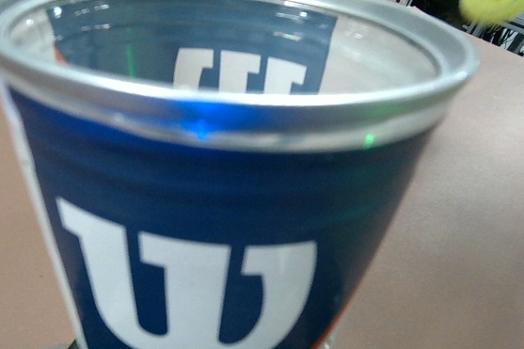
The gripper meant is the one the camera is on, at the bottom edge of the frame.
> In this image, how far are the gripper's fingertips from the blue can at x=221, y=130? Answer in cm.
13.0 centimetres.
